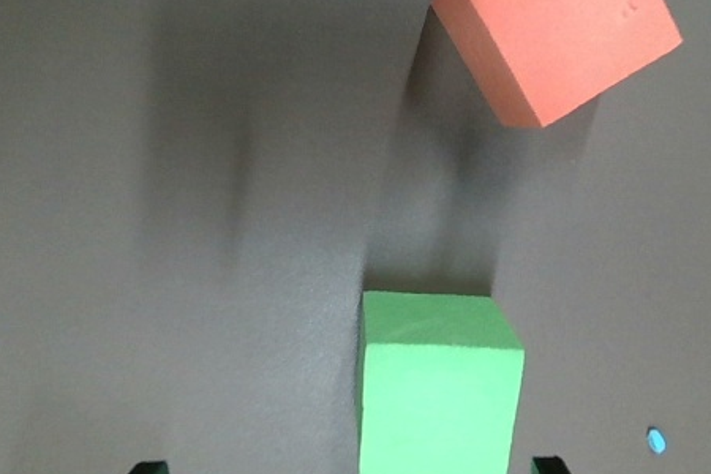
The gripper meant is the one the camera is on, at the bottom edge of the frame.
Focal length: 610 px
How far do I need to slide sideways to line up with the green block at (440,368)?
Options: left by 0.030 metres | right by 0.030 metres
Answer: right by 0.030 metres
sideways and vertical correction to aim the gripper at the orange block at (558,13)?
Options: right by 0.069 metres and down by 0.134 metres | left by 0.069 metres and down by 0.134 metres | left by 0.069 metres and up by 0.134 metres | right by 0.069 metres and up by 0.134 metres
Answer: right by 0.069 metres and up by 0.134 metres
What is the depth value of the orange block at (558,13)?
Options: 0.403 metres | 0.211 metres | 0.110 metres
Answer: 0.211 metres
Estimate how much forward motion is left before the fingertips draw even with the green block at (440,368).
Options: 0.109 metres | 0.276 metres | 0.174 metres | 0.069 metres
Answer: 0.069 metres
For alignment with the green block at (440,368), how much vertical motion in the tool frame does the gripper need in m?
Answer: up by 0.005 metres
